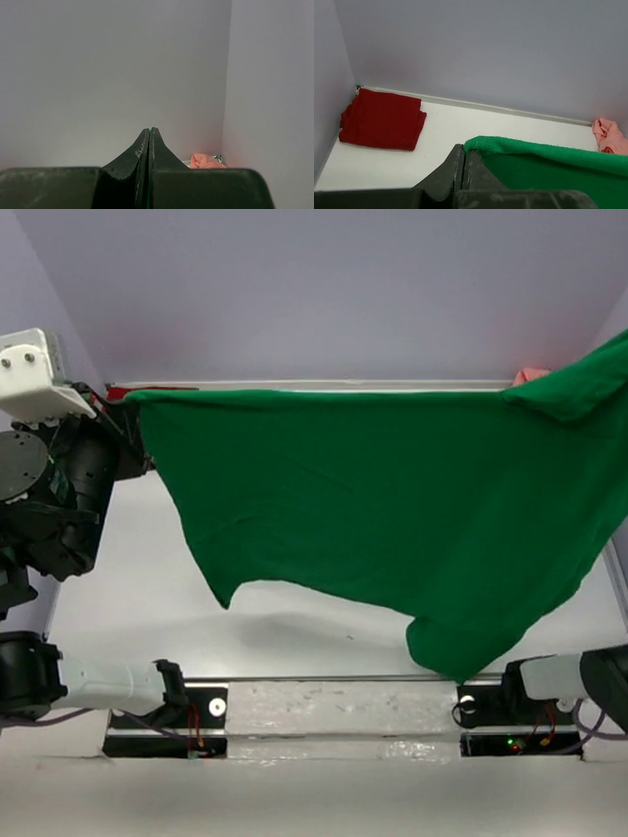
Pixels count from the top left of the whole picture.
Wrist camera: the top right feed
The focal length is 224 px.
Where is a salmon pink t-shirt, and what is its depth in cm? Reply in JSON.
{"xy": [610, 135], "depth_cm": 92.7}
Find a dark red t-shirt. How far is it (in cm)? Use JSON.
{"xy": [382, 119], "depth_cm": 74.7}
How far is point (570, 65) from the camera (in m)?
0.789
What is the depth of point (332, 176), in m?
0.629
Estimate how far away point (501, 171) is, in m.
0.166
